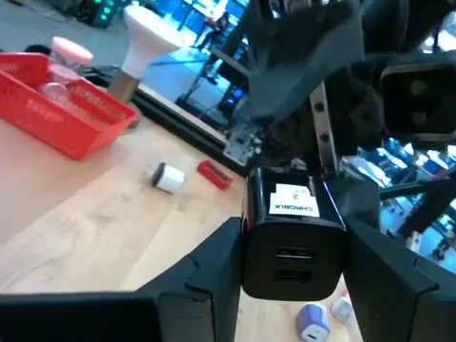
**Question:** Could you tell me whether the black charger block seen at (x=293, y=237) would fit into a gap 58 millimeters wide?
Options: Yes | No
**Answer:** Yes

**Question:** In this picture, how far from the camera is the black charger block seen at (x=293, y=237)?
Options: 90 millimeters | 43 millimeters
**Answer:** 90 millimeters

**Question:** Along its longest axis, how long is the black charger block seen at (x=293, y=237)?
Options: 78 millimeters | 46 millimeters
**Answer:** 46 millimeters

